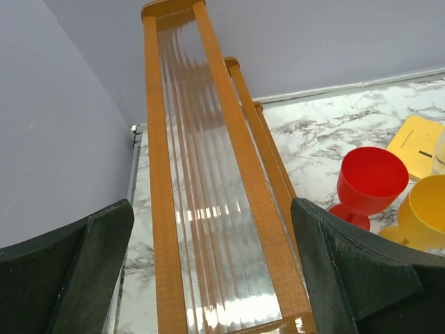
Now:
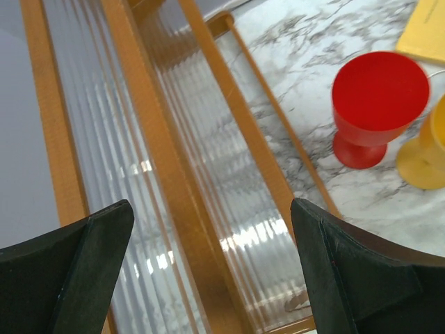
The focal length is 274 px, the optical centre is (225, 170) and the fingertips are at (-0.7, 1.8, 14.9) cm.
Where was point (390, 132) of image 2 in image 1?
[381, 200]
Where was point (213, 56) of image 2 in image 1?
[257, 124]
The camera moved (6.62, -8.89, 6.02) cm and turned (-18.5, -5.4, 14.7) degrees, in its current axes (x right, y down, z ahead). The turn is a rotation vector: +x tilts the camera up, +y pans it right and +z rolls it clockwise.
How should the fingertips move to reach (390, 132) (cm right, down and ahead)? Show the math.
Same point in image 1: (381, 200)
Lens distortion: small
Corrected for the turn = (381, 200) rotated by (18.5, 5.4, -14.7) degrees = (416, 61)
Disparity in y = 61 - 132 = -71 px
Pixels from centre = 61 - 170 = -109 px
Depth = (focal length · move down - pixels from centre · move ahead) / disparity = (274 · (-8.89) - (-109) · 6.02) / (-71) = (-2435.86 - (-656.18)) / (-71) = -1779.68 / (-71) = 25.1 cm
Right of the camera ≈ 15.4 cm
Down from the camera ≈ -3.5 cm
From the fingertips = (right, down, depth) - fingertips = (15.4, -3.5, 25.1) - (-0.7, 1.8, 14.9) = (16.1, -5.3, 10.2) cm
Would closing now pinch that exact spot? no
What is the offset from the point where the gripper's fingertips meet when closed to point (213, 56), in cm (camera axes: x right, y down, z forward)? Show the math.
Same point in image 1: (257, 124)
Lens distortion: small
Corrected for the turn = (257, 124) rotated by (18.5, 5.4, -14.7) degrees = (262, 12)
Disparity in x = 262 - 213 = 49 px
Pixels from centre = 262 - 225 = 37 px
Depth = (focal length · move right - pixels from centre · move ahead) / disparity = (274 · 6.62 - 37 · 6.02) / 49 = (1813.88 - 222.74) / 49 = 1591.14 / 49 = 32.5 cm
Right of the camera ≈ -1.3 cm
Down from the camera ≈ -13.6 cm
From the fingertips = (right, down, depth) - fingertips = (-1.3, -13.6, 32.5) - (-0.7, 1.8, 14.9) = (-0.6, -15.4, 17.6) cm
Would closing now pinch that exact spot? no
